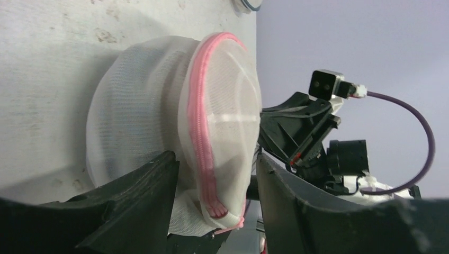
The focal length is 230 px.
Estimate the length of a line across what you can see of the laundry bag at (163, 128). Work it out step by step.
Real span: about 12.1 cm
Edge pixels: (87, 120), (257, 139)
Span in the image = sqrt((257 - 87)^2 + (139 - 120)^2) = 171 px
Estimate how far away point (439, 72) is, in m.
0.654
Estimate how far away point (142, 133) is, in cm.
14.2
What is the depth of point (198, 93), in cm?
13.0
